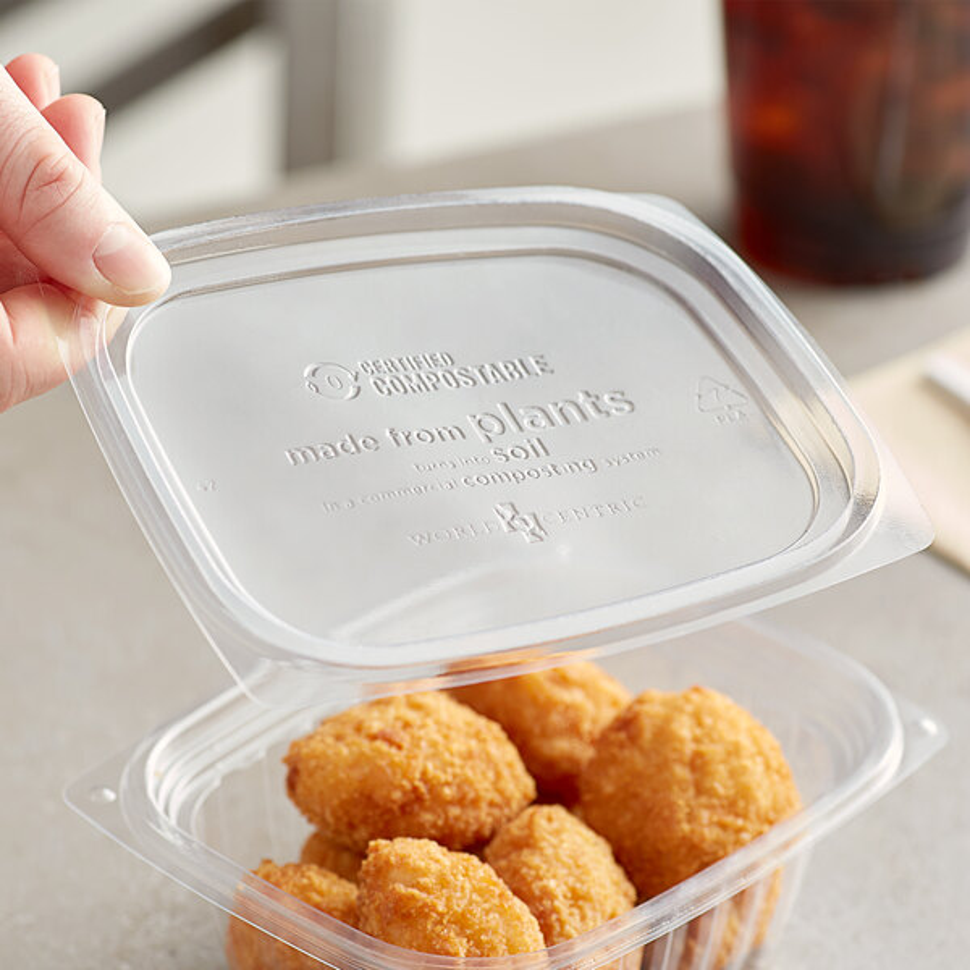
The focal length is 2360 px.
real length of the breaded fried food @ (408, 771): 42 mm
the clear plastic lid camera depth: 385 mm
object length the clear plastic lid: 128 mm
the breaded fried food @ (408, 771) observed depth: 401 mm
